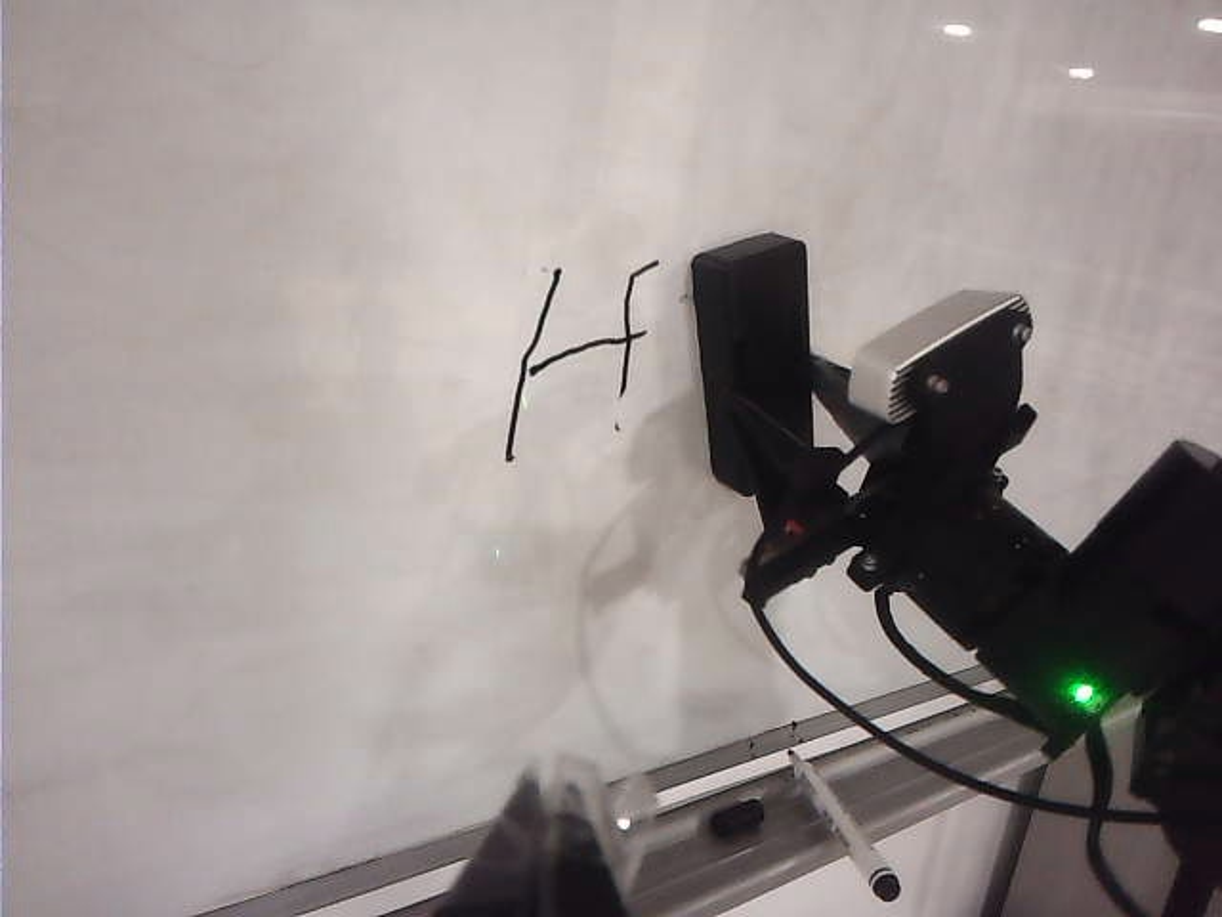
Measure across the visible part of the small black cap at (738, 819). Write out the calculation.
Real size ≈ 3.9 cm
Endpoints: (708, 828), (765, 812)
Size in pixels = √((765 − 708)² + (828 − 812)²) = 59 px
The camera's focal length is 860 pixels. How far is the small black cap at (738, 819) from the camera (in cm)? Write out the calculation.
Distance = focal length × real size ÷ size in pixels = 860 × 3.9 ÷ 59 = 56.8 cm
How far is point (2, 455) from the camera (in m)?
0.284
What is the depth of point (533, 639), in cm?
44.0
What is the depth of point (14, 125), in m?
0.254
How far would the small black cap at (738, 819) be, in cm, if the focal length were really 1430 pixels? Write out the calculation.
Distance = focal length × real size ÷ size in pixels = 1430 × 3.9 ÷ 59 = 94.5 cm
